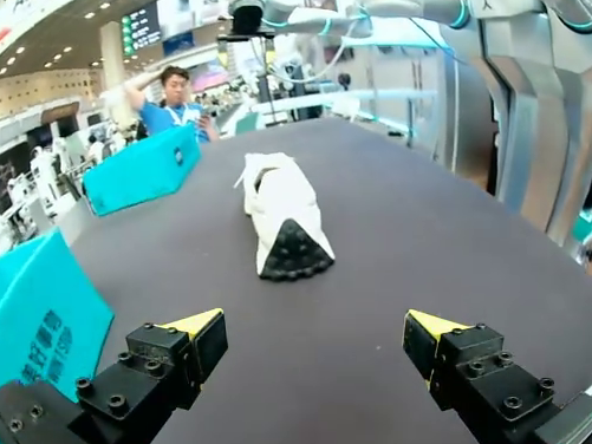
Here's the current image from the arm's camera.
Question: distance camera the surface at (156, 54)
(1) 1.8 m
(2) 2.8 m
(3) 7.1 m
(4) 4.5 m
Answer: (4) 4.5 m

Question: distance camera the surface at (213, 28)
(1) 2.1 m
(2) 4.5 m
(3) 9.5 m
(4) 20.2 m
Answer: (2) 4.5 m

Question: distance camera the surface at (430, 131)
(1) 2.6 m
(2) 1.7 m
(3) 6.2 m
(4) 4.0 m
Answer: (1) 2.6 m

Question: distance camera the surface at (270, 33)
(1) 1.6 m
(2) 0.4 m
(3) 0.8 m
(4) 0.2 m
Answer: (2) 0.4 m

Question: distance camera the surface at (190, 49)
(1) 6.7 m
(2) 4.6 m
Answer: (2) 4.6 m

